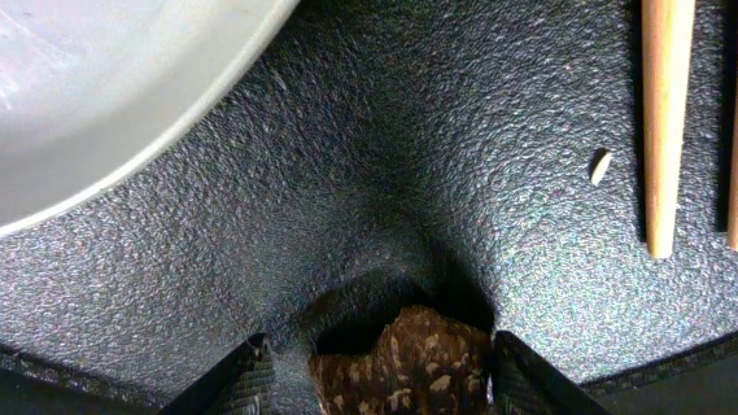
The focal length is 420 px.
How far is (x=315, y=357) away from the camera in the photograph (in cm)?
10.1

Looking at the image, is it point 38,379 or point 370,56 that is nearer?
point 370,56

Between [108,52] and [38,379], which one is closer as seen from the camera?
[108,52]

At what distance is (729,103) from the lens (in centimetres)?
7.3

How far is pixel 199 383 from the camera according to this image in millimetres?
71

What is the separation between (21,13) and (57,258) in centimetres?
4.9

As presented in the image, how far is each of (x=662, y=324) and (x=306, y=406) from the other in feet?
0.300

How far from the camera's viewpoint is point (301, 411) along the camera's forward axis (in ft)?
0.369

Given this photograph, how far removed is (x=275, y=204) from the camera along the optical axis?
8.4 centimetres

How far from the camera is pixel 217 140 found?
78mm

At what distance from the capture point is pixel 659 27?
66mm

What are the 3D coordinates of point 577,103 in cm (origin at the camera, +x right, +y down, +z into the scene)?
(3.7, -1.9, 7.3)

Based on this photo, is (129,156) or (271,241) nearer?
(129,156)

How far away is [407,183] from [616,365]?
75 millimetres

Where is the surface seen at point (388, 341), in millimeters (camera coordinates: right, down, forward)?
(4, 28, 87)

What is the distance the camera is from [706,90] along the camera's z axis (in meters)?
0.072

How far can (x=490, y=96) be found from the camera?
0.073m

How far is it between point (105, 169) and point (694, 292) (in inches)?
4.81

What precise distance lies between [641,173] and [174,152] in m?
0.089

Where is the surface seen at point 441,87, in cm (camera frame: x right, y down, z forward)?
(1.3, -2.1, 7.3)
